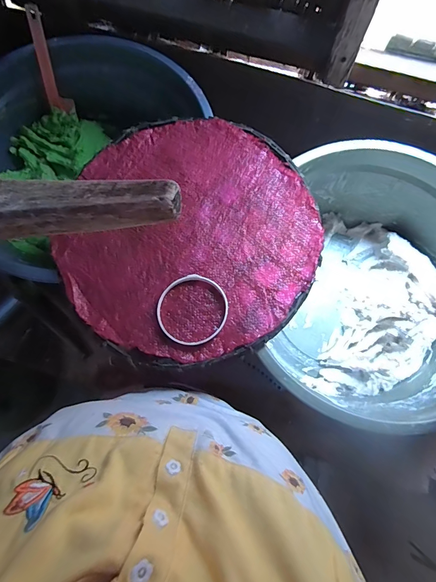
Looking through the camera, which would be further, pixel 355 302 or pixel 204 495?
pixel 355 302

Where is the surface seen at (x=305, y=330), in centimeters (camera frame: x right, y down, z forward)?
(16.0, 7.3, 60.1)

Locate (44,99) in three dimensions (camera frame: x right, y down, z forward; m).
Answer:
(-0.311, -0.344, 0.591)

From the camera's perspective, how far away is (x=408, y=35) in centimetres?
55.1

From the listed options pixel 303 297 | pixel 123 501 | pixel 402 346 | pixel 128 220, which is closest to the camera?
pixel 128 220

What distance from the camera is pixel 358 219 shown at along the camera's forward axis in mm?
651

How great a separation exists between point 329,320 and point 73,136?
592 mm

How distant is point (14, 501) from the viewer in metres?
0.22

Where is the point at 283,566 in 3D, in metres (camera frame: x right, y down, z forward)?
(0.041, 0.171, 0.204)

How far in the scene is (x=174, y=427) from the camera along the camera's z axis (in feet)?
0.97

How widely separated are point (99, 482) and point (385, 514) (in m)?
0.66

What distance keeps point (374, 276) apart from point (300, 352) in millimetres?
204

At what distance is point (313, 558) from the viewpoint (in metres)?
0.21

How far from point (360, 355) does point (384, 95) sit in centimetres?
55.3

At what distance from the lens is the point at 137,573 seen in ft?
0.60

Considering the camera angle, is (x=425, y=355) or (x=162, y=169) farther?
(x=425, y=355)

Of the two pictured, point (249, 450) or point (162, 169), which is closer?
point (249, 450)

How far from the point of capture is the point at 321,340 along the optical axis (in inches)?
23.42

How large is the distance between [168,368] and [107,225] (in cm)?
28.3

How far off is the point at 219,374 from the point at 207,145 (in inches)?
14.74

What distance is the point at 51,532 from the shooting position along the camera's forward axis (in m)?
0.20

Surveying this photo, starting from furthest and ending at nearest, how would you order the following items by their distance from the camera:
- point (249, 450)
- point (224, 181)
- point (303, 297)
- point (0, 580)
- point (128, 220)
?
1. point (224, 181)
2. point (303, 297)
3. point (249, 450)
4. point (0, 580)
5. point (128, 220)

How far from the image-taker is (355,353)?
582 mm
